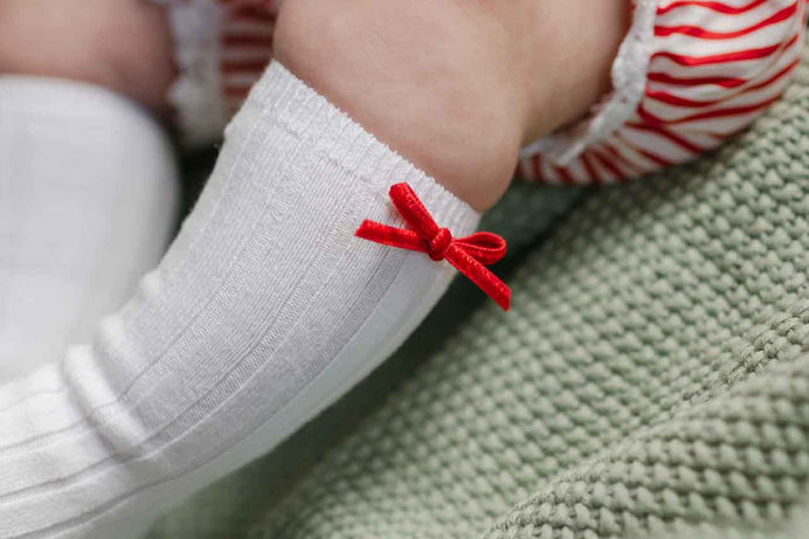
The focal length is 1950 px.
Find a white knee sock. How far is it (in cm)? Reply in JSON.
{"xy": [133, 380], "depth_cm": 44.8}
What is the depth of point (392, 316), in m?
0.45
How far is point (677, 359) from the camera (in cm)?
46.1
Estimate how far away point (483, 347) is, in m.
0.49
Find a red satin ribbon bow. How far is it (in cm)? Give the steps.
Position in the image: (441, 243)
Edge pixels: (365, 220), (511, 292)
Apparent span = √((511 − 365)² + (292 − 220)²) = 163 px
Physical span ≈ 3.6 cm
Distance = focal length × physical span / apparent span = 1950 × 3.6 / 163 = 43.1 cm
